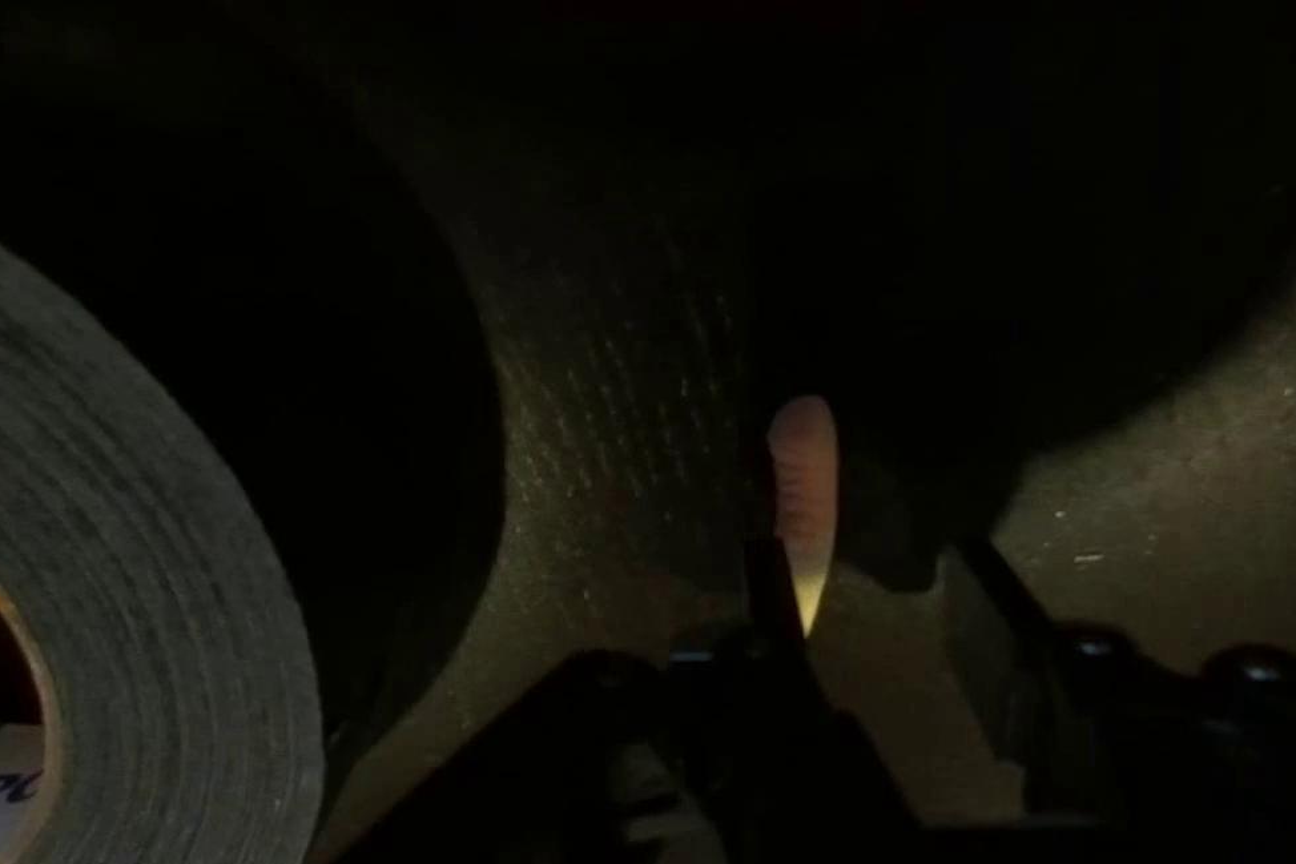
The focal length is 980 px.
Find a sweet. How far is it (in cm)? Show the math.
Position in the image: (807, 501)
Edge pixels: (799, 397), (816, 618)
Size in pixels = sqrt((816 - 799)**2 + (618 - 397)**2) = 222 px
Real size ~ 4.2 cm
Depth = focal length * real size / size in pixels = 980 * 4.2 / 222 = 18.5 cm
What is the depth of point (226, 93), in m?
0.155
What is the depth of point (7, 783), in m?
0.176
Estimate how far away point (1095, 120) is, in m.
0.158
